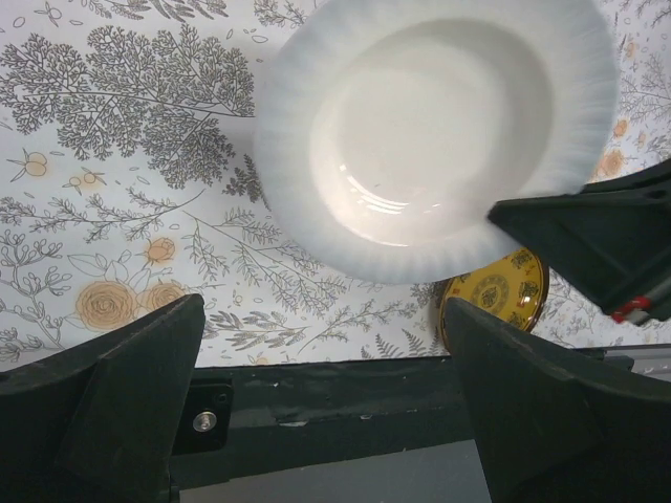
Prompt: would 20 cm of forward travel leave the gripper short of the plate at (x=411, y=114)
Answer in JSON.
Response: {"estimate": false}

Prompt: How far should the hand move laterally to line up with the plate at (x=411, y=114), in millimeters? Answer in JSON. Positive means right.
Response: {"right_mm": 47}

